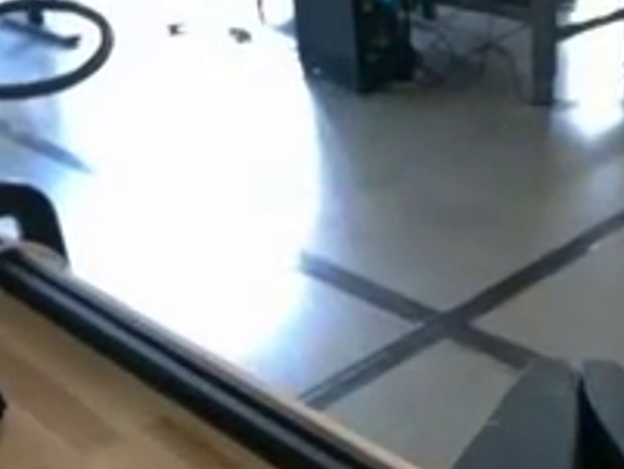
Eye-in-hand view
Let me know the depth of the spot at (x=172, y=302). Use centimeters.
Approximately 238.4 cm
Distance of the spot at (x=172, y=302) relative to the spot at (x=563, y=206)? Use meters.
Approximately 1.015 m
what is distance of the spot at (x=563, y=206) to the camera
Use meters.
Approximately 2.594 m
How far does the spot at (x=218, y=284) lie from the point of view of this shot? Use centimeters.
Approximately 245.0 cm
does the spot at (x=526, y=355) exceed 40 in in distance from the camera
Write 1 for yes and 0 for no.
1
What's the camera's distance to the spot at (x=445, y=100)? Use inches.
Approximately 133.8 in
